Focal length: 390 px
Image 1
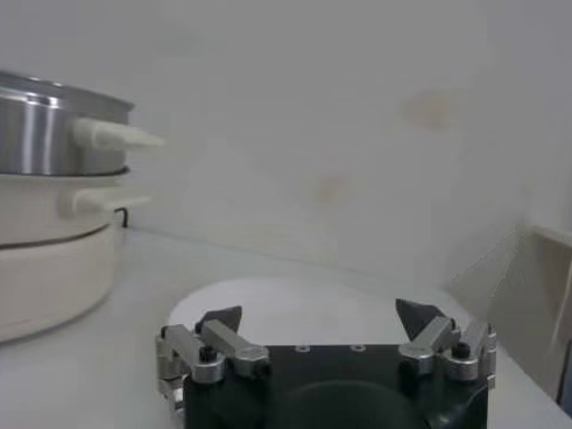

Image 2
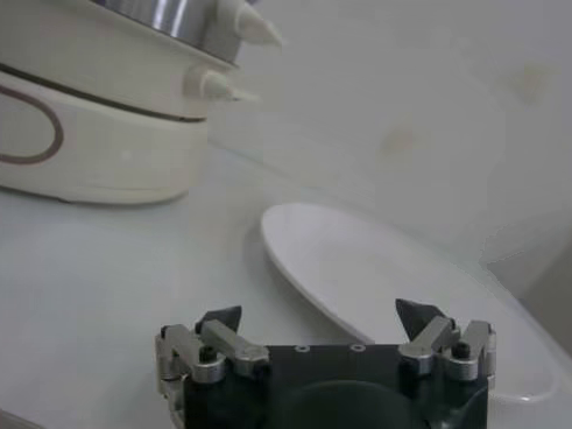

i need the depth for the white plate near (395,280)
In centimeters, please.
About 44.1 cm.
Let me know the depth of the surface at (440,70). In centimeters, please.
The depth is 65.3 cm.
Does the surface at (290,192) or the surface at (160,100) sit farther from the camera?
The surface at (290,192), by depth.
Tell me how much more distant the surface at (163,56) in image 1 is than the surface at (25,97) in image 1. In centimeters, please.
It's 40.9 cm deeper.
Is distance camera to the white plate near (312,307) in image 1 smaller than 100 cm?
Yep
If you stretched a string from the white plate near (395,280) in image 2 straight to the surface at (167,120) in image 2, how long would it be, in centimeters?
Straight line: 29.8 cm.
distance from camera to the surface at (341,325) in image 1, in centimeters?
About 47.5 cm from the camera.
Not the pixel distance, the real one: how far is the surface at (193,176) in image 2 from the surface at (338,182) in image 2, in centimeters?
I get 35.9 cm.
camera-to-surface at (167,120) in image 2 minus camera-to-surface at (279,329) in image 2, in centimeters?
The surface at (167,120) in image 2 sits 5.8 cm further back.
